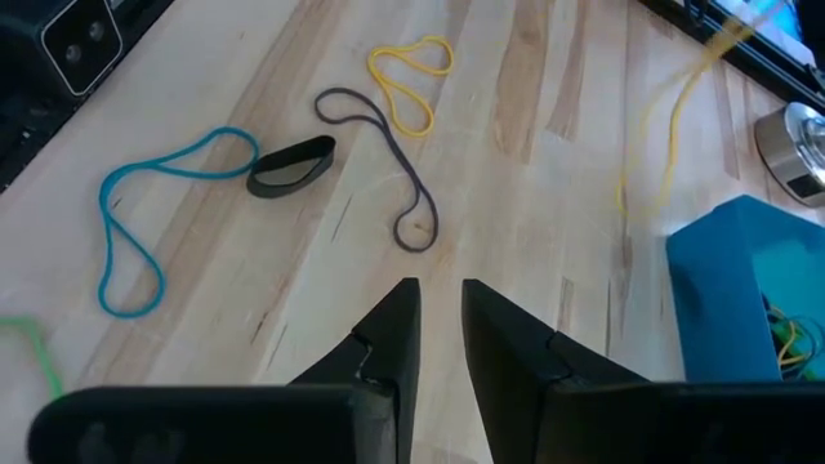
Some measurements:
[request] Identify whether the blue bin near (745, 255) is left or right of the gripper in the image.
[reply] Right.
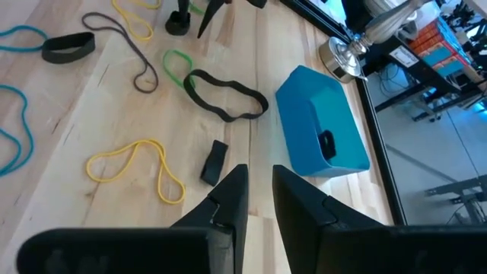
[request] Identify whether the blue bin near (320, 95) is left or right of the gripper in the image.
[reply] Right.
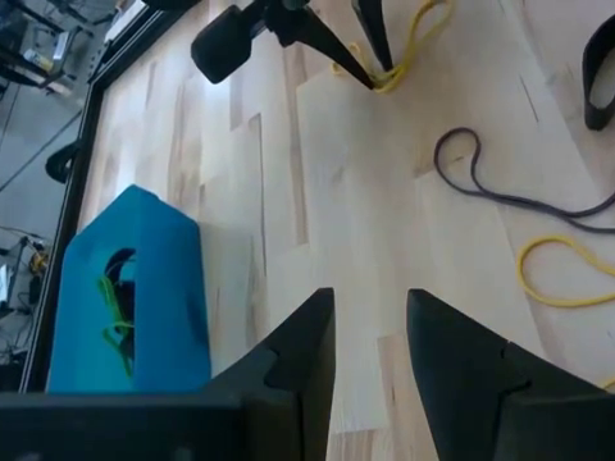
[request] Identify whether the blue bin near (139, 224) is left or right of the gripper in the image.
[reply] Left.
